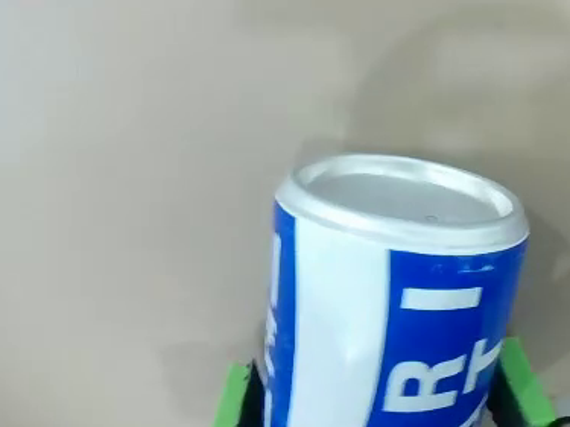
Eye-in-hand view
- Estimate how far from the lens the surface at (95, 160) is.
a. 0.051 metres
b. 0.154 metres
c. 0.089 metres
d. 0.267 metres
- b.
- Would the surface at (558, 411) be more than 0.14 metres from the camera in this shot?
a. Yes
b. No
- b.
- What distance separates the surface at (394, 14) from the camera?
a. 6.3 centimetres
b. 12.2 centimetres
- b.
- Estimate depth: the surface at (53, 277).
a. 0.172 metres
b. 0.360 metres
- a.
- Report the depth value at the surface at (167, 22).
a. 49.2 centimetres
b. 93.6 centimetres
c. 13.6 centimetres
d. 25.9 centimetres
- c.
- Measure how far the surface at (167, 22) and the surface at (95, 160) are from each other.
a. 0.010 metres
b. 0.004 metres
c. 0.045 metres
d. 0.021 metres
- c.
